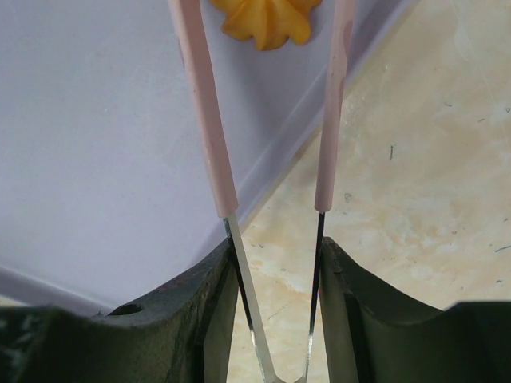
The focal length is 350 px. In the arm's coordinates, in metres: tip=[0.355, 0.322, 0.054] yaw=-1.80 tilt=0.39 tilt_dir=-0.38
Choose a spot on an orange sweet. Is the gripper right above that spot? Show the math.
Orange sweet: pixel (268, 17)
Spot straight below the gripper: (277, 203)
Gap right in the picture ~ -0.003 m
Gap up in the picture ~ 0.087 m
Picture right, in the arm's axes = (cos(yaw), sin(yaw)) = (cos(-1.80), sin(-1.80)) = (-0.227, -0.974)
Picture up, in the arm's axes = (-sin(yaw), cos(yaw)) = (0.974, -0.227)
Move = gap right * picture right + gap up * picture up = -0.003 * (-0.227, -0.974) + 0.087 * (0.974, -0.227) = (0.085, -0.017) m
Target = tip + move = (0.355, 0.322) + (0.085, -0.017) = (0.440, 0.305) m
Length of the move = sqrt(0.085**2 + (-0.017)**2) = 0.087 m
Lined up (within 0.02 m)? 0.087 >= 0.02, so no
